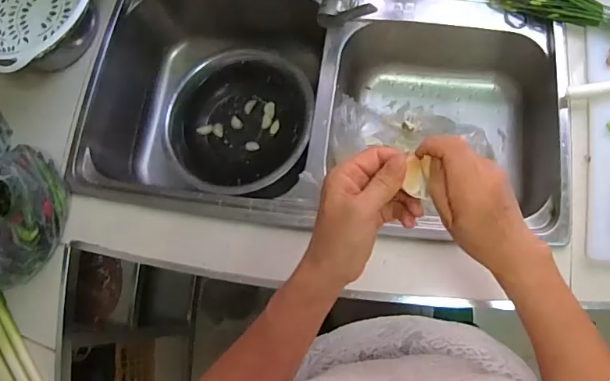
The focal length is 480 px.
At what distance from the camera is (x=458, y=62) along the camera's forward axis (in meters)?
0.78

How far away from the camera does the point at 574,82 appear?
63.5 centimetres

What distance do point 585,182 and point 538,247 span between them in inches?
11.75

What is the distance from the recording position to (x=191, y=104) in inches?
35.19

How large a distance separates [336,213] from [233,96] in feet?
1.95

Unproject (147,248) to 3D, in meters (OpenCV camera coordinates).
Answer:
(-0.234, 0.088, 0.682)

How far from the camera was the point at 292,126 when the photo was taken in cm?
87.5

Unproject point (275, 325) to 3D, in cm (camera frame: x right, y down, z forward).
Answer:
(-2.7, 10.7, 37.5)

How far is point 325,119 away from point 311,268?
0.38 metres

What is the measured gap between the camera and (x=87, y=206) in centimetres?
70.4

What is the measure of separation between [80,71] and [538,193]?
80.3cm

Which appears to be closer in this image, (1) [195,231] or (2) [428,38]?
(1) [195,231]

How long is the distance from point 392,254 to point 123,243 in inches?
15.55

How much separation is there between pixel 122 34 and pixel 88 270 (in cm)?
46.3

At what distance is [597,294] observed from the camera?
1.847ft

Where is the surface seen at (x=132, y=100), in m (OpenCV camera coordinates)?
(-0.342, -0.163, 0.888)

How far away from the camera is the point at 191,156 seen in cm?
90.1

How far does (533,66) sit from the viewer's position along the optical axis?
684 millimetres

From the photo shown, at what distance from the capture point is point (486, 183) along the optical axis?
1.155 ft
